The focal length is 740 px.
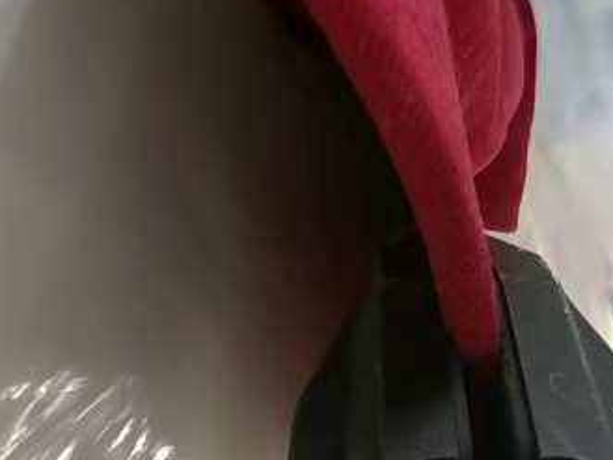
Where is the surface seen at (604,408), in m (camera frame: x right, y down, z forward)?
(0.027, 0.016, 0.063)

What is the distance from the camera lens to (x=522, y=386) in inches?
2.53

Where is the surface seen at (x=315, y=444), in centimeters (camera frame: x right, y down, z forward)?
(0.1, 1.9, 6.4)

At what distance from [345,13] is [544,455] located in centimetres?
4.0

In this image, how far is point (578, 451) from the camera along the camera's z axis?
59 mm

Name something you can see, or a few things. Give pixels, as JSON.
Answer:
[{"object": "dark red cap", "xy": [414, 36]}]

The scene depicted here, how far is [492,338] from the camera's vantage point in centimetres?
6.9

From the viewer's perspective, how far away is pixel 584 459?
2.31 inches

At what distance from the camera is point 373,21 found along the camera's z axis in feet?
0.196

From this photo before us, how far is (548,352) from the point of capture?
0.220 ft

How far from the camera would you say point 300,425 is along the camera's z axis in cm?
6.6

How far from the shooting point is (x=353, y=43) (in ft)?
0.198
